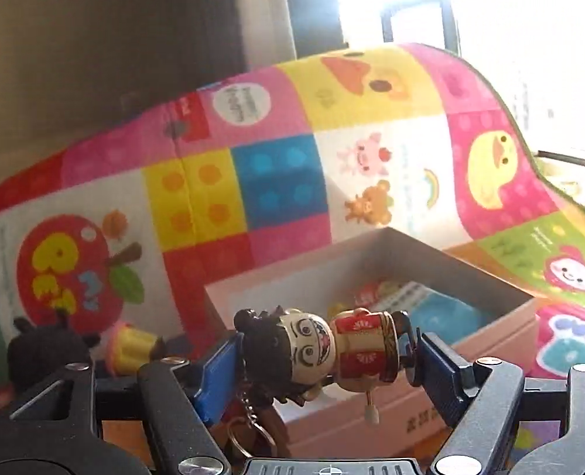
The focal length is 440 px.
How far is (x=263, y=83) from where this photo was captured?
53.6 centimetres

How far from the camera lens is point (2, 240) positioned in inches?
15.82

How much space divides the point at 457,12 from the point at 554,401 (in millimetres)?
2712

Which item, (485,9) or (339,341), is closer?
(339,341)

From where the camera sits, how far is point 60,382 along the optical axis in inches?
3.29

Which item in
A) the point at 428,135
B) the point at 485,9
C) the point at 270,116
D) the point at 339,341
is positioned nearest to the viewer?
the point at 339,341

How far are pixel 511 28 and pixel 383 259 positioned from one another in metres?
2.10

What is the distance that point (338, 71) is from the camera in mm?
552

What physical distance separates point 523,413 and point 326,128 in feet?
1.52

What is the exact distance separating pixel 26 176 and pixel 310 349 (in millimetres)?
472

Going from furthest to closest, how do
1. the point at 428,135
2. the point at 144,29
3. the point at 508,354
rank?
the point at 144,29 > the point at 428,135 > the point at 508,354

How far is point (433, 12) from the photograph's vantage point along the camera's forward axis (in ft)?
7.81

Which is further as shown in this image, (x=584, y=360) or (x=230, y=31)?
(x=230, y=31)

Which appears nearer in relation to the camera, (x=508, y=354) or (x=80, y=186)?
(x=508, y=354)

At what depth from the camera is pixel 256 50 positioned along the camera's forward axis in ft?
2.28

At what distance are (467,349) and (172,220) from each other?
32.3 cm

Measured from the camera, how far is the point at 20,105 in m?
1.03

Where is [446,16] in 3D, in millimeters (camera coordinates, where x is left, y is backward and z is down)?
(-902, -2273, -1337)

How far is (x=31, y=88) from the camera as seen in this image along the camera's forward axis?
1.03m

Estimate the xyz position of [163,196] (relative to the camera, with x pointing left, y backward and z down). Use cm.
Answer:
(13.8, -45.2, -4.3)

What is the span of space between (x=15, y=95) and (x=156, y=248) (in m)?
0.95

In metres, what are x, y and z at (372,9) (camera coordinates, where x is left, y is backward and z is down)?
(-0.515, -2.627, -1.540)

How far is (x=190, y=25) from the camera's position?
948 millimetres
